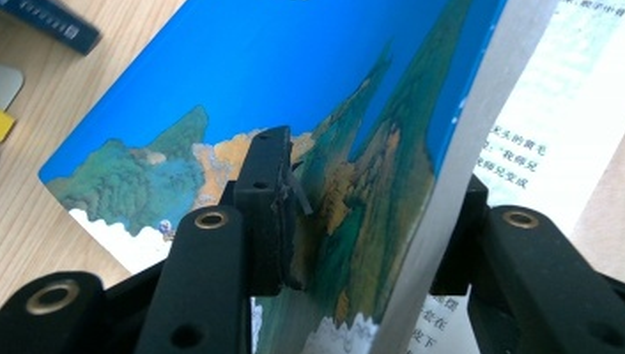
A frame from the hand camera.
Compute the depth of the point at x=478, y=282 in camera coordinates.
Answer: 79 millimetres or so.
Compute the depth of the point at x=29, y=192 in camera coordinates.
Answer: 184 millimetres or so.
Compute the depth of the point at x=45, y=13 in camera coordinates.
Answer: 183 millimetres or so.
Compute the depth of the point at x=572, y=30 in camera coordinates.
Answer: 154 millimetres or so.
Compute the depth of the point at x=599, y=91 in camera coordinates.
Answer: 144 millimetres or so.
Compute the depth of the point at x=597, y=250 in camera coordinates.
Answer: 126 millimetres or so.
